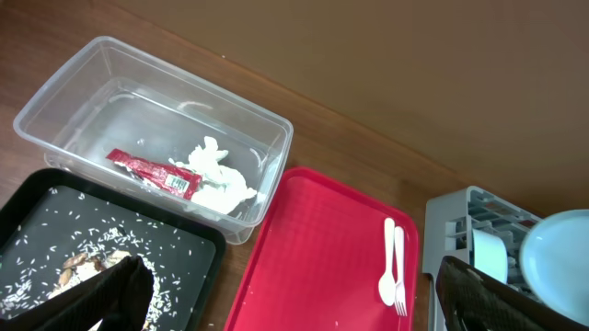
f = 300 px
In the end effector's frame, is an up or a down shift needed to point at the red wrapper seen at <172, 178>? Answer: down
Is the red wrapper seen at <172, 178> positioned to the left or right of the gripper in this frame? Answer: left
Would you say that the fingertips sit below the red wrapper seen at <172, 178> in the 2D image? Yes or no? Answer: yes
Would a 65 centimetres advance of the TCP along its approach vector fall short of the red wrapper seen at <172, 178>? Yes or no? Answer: no
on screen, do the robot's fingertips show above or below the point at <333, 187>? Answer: below
